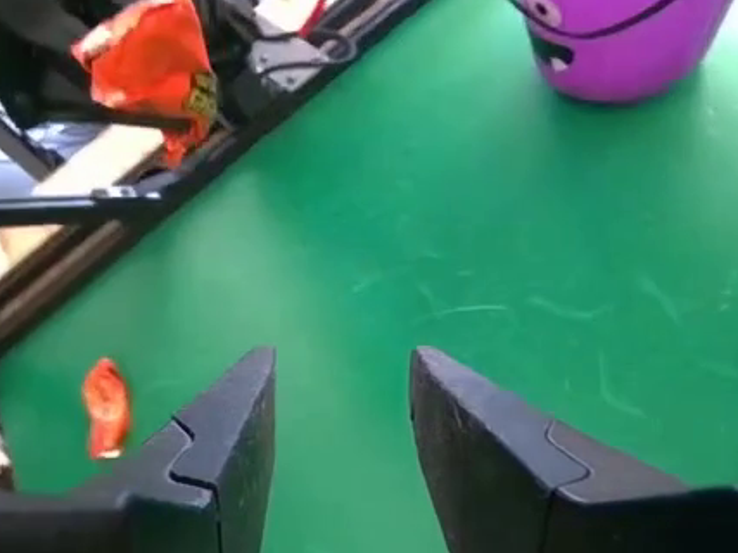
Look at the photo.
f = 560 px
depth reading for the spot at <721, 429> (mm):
318
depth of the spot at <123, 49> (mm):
144
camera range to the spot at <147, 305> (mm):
476
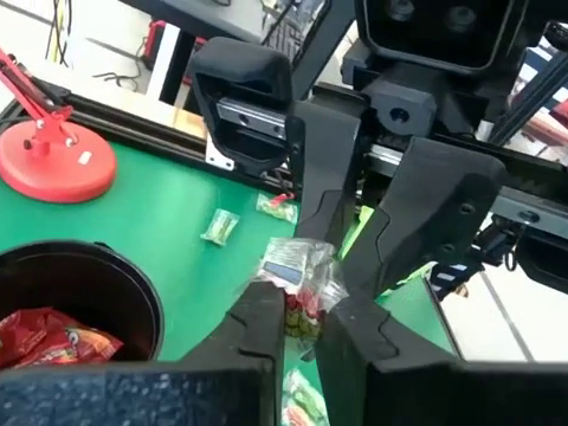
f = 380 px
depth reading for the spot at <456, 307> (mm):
2299
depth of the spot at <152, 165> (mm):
601
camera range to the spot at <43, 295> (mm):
327
